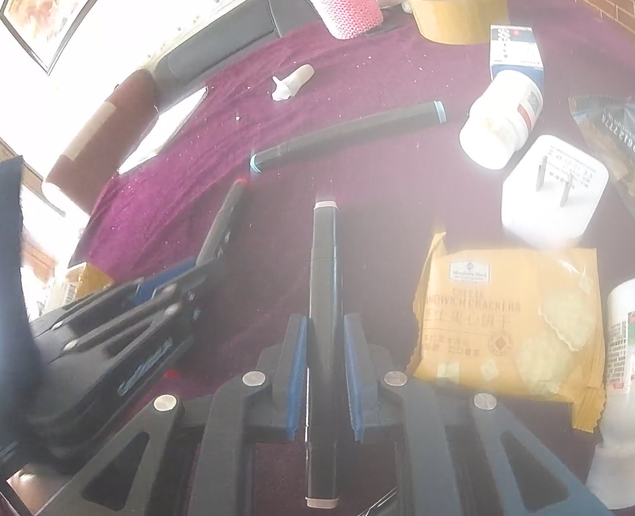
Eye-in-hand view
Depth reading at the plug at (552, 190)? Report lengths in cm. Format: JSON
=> {"answer_cm": 8.5}
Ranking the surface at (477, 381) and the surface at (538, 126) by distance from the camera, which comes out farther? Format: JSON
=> {"answer": "surface at (538, 126)"}
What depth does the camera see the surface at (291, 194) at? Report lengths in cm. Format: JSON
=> {"answer_cm": 18.9}
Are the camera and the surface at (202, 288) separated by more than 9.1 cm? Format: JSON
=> {"answer": true}
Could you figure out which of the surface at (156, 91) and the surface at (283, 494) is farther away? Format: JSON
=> {"answer": "surface at (156, 91)"}
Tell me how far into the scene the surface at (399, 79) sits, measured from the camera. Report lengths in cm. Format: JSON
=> {"answer_cm": 20.2}
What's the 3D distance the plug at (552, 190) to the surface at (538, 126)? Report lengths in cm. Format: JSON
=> {"answer_cm": 6.7}
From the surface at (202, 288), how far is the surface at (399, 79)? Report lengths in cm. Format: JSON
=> {"answer_cm": 21.7}
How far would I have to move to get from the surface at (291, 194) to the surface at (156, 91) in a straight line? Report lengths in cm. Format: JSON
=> {"answer_cm": 167.1}
